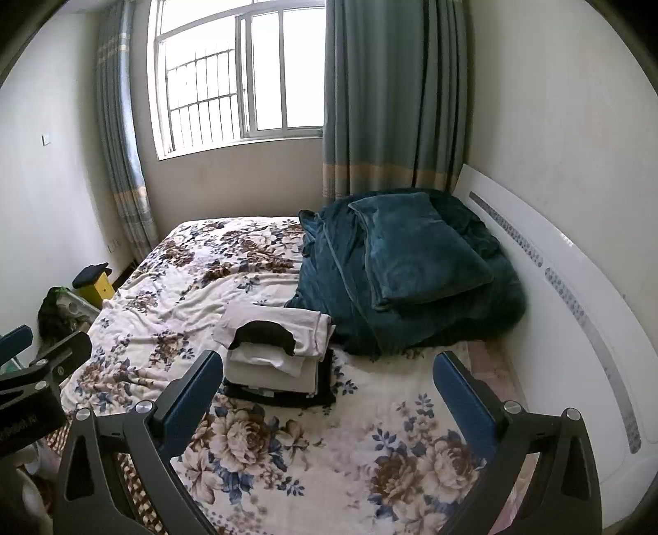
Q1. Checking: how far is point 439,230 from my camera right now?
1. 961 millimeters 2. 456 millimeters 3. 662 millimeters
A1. 1

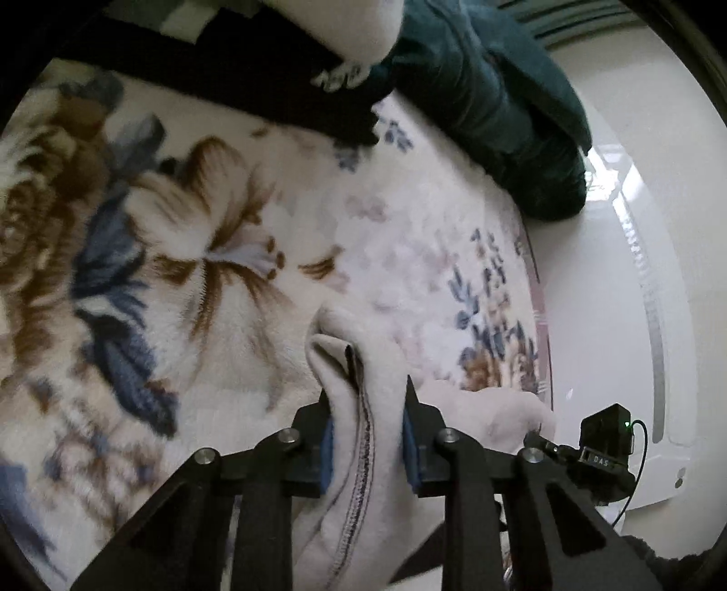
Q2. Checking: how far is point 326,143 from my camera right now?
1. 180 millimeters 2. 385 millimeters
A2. 1

